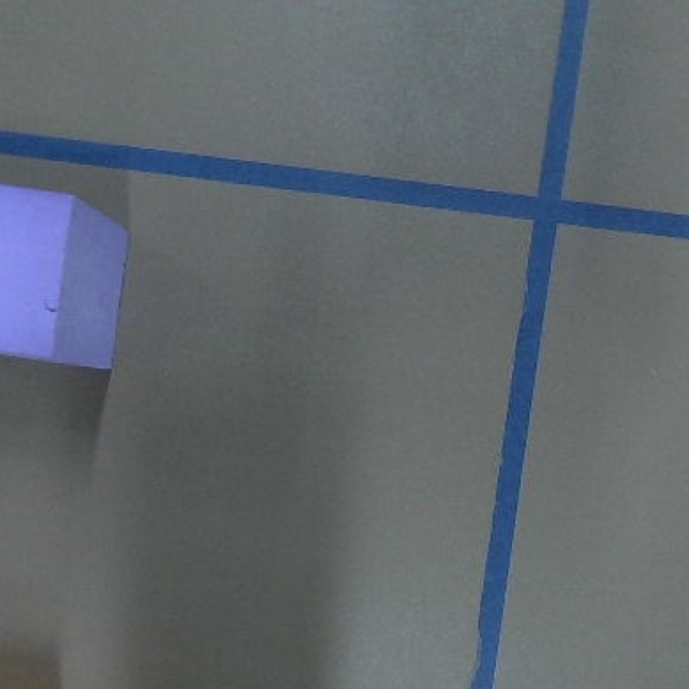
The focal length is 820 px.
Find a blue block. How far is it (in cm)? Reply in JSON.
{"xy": [9, 270], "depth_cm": 29.4}
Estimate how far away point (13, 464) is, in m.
0.357
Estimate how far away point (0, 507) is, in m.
0.357
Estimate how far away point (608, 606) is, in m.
0.352
